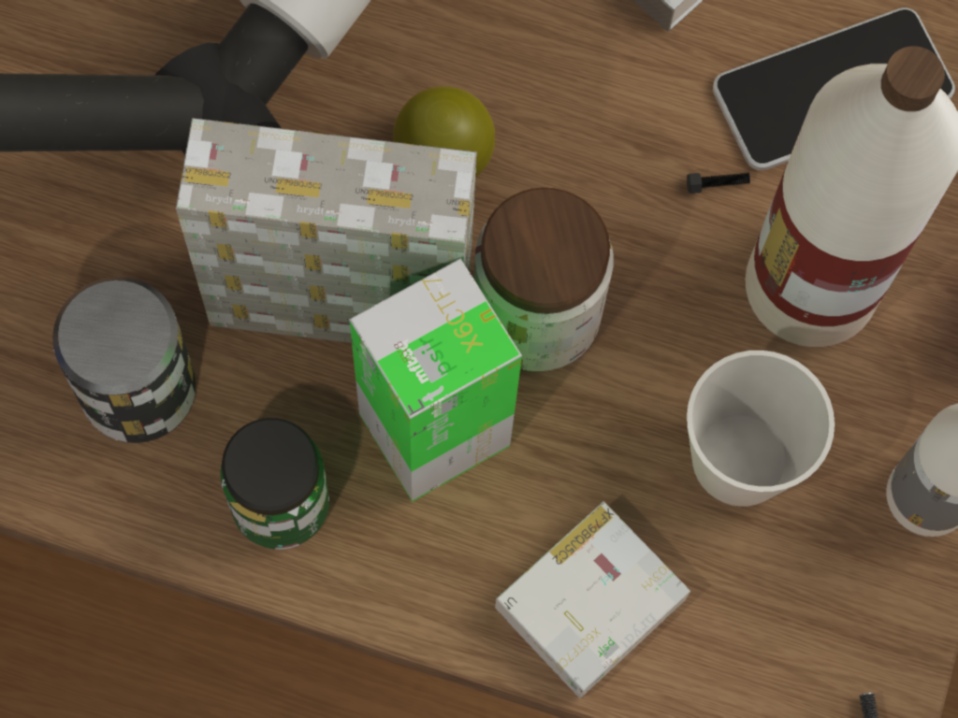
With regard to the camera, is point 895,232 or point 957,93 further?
point 957,93

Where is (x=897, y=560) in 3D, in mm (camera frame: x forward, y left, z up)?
(1332, -263, -127)

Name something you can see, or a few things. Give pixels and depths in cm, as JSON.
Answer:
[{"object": "jar", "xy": [275, 483], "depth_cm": 124.1}, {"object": "bolt", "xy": [715, 180], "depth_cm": 140.2}]

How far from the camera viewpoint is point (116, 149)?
1.30 m

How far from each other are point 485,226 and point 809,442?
0.789 feet

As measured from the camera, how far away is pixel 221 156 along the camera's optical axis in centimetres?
119.3

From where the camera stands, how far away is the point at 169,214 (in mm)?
1395

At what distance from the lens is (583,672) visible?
4.186 ft

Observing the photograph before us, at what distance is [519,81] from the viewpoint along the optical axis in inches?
56.36

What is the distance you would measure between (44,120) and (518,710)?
1.05 m

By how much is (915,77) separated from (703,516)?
1.167ft

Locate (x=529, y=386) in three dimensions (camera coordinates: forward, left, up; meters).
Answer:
(1.363, -0.032, -0.018)

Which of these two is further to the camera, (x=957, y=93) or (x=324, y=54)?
(x=957, y=93)

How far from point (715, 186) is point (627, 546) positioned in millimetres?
260

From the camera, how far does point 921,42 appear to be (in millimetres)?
1439

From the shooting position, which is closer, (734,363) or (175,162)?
(734,363)

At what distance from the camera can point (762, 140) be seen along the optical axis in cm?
141.3

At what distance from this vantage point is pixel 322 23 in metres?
1.32
